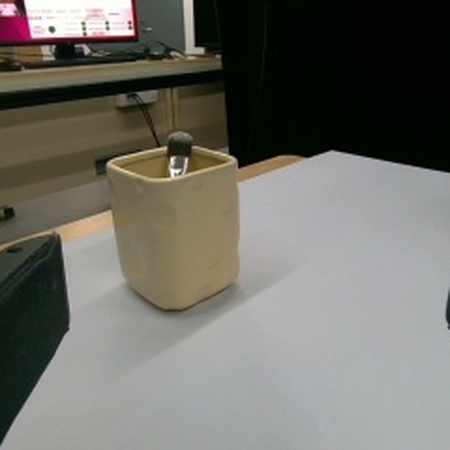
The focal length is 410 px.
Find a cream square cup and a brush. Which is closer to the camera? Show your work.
Cream square cup: at (175, 212), depth ≈ 27.7 cm
Brush: at (180, 139), depth ≈ 34.0 cm
Compare the depths: 27.7 < 34.0
Answer: cream square cup
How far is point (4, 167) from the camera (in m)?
1.383
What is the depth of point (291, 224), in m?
0.457
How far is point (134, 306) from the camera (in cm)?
32.6
